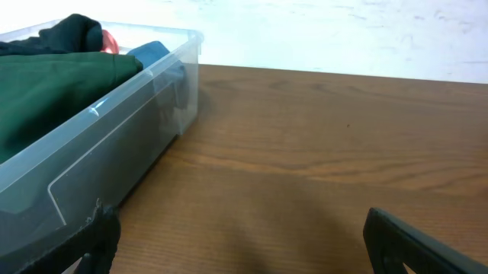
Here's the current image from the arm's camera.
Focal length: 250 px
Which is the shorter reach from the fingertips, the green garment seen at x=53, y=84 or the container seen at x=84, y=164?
Between the green garment seen at x=53, y=84 and the container, the end effector is closest to the container.

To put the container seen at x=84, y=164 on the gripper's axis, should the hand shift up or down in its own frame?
In the gripper's frame, pointing straight at the container seen at x=84, y=164 requires the gripper to move down.

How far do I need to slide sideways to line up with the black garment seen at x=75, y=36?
To be in line with the black garment seen at x=75, y=36, the fingertips should slide 9.0 inches to the left.

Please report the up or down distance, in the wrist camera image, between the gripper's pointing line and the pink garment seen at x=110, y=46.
In end-effector coordinates, the vertical delta from the gripper's pointing axis to the pink garment seen at x=110, y=46 is 1.6 inches up.

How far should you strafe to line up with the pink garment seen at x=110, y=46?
Seen from the wrist camera, the pink garment seen at x=110, y=46 is offset from the fingertips by 8.1 inches to the left.

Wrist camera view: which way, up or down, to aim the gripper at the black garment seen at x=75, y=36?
Going by the hand-eye camera, the hand must shift toward the black garment seen at x=75, y=36 up.

